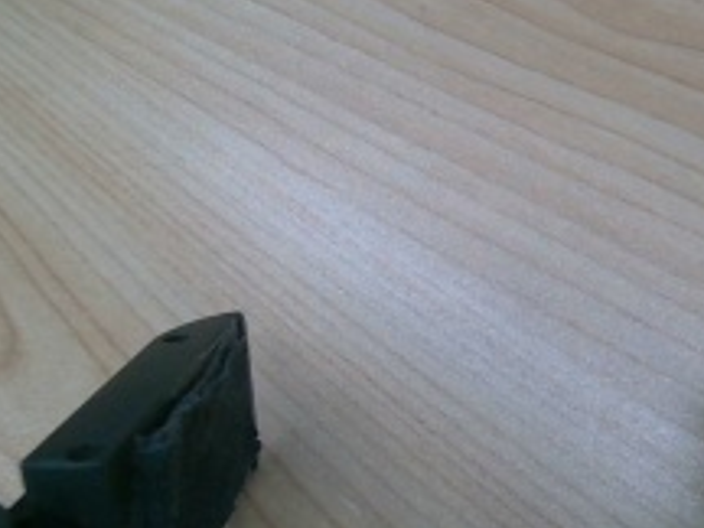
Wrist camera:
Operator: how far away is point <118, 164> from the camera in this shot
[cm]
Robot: 14.1 cm
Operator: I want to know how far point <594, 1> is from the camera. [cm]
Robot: 15.4 cm
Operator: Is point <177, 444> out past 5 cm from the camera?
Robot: Yep
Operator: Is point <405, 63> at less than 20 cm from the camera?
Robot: Yep
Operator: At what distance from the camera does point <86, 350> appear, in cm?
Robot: 12.0 cm
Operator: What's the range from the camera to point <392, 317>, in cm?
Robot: 11.7 cm
